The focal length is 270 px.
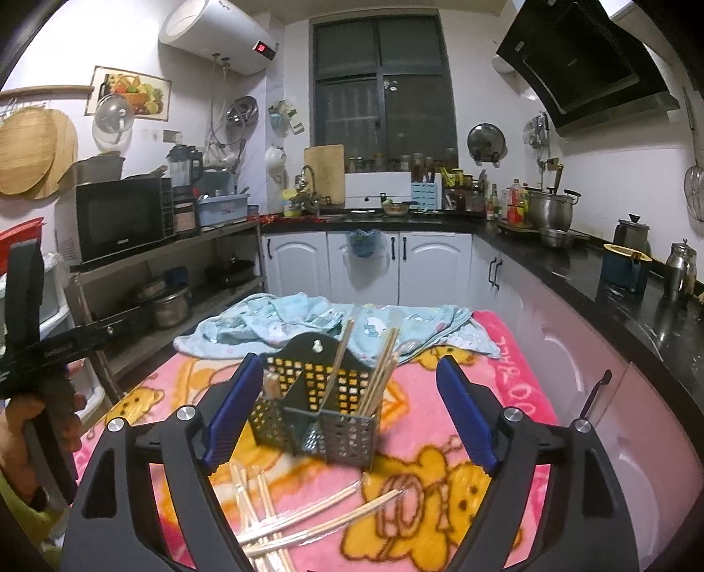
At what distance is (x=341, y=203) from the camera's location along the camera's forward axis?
197.8cm

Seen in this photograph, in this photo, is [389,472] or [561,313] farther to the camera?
[561,313]

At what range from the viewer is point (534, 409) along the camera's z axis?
1.121 ft

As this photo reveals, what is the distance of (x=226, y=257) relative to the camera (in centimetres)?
170.4

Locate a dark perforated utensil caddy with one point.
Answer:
(315, 405)

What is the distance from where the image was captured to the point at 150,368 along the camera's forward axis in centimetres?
83.7

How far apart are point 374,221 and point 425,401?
1.206 m

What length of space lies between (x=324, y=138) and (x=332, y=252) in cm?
115.2

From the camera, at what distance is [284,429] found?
0.306 m

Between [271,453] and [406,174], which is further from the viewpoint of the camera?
[406,174]

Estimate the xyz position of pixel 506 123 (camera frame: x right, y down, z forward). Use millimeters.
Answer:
(1164, -1227, 1474)

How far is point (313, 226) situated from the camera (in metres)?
1.534

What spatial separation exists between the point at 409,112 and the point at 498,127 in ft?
2.320

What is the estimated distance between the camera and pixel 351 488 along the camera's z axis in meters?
0.267

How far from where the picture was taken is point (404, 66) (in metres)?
1.619

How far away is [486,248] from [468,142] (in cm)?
103.6

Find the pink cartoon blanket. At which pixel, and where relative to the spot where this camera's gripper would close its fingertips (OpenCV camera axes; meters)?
[419, 406], offset (0.113, 0.156, 0.274)

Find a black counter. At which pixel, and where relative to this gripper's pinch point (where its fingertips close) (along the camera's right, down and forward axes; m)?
(575, 277), offset (0.498, -0.063, 0.314)

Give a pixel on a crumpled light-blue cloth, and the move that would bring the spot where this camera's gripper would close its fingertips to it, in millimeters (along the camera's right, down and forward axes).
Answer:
[335, 321], offset (-35, 39, 493)

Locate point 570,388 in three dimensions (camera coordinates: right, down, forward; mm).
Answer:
(449, 201, 384)

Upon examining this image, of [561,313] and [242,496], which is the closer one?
[242,496]
